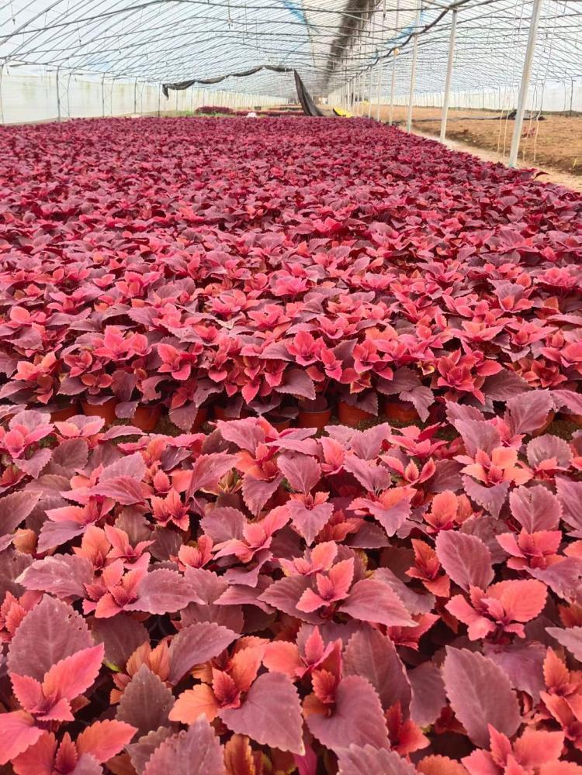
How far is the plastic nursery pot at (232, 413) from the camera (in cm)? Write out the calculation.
Edge pixels: (213, 413), (248, 412)
Actual span ≈ 16.9 cm
Apparent span = √((248 - 213)² + (413 - 412)²) = 35 px
Focal length ≈ 550 px
Depth = focal length × actual span / apparent span = 550 × 16.9 / 35 = 265.6 cm
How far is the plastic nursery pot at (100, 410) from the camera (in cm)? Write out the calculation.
Edge pixels: (82, 410), (115, 410)
Actual span ≈ 16.4 cm
Apparent span = 115 - 82 = 33 px
Depth = focal length × actual span / apparent span = 550 × 16.4 / 33 = 273.3 cm
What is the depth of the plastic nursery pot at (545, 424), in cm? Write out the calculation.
Edge pixels: (554, 412), (533, 436)
Actual span ≈ 14.7 cm
Apparent span = √((554 - 533)² + (436 - 412)²) = 32 px
Depth = focal length × actual span / apparent span = 550 × 14.7 / 32 = 252.7 cm
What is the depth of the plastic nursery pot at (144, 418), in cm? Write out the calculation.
Edge pixels: (131, 419), (159, 418)
Actual span ≈ 13.8 cm
Apparent span = √((159 - 131)² + (419 - 418)²) = 28 px
Depth = focal length × actual span / apparent span = 550 × 13.8 / 28 = 271.1 cm
